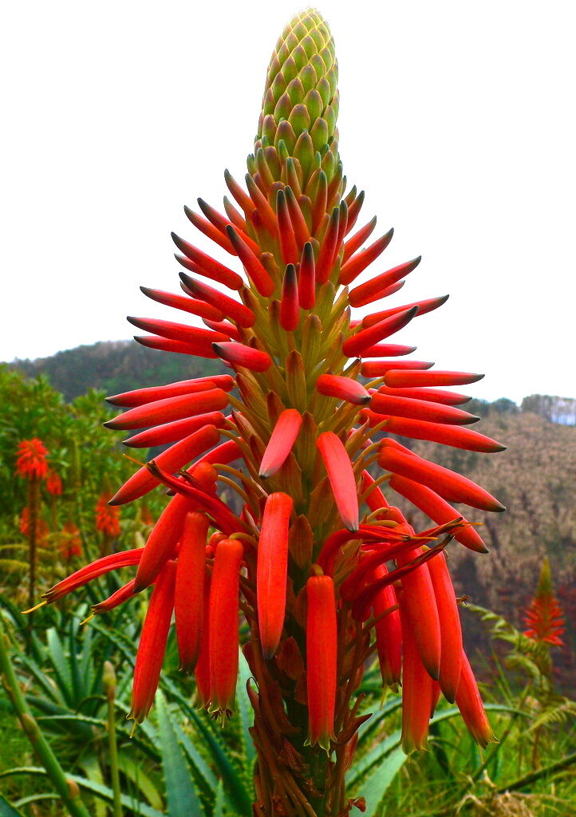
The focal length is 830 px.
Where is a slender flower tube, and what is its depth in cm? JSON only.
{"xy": [321, 659], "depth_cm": 16.4}
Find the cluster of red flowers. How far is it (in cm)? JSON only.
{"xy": [297, 451], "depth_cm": 19.5}
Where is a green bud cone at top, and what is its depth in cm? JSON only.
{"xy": [301, 107], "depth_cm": 21.1}
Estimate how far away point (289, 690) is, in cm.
18.6
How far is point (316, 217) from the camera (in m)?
0.208
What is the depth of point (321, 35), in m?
0.222
